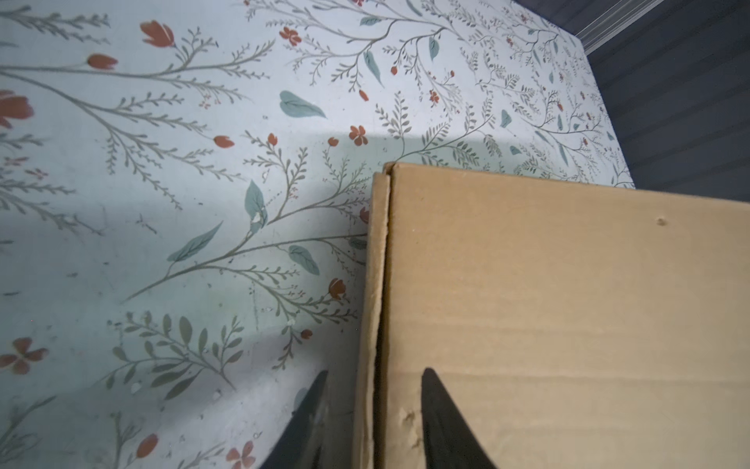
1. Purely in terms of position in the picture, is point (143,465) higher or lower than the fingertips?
lower
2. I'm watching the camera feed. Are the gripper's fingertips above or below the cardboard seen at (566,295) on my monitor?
below
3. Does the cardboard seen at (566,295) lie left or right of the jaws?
right
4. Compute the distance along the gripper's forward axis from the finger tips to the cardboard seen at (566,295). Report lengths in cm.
5.1
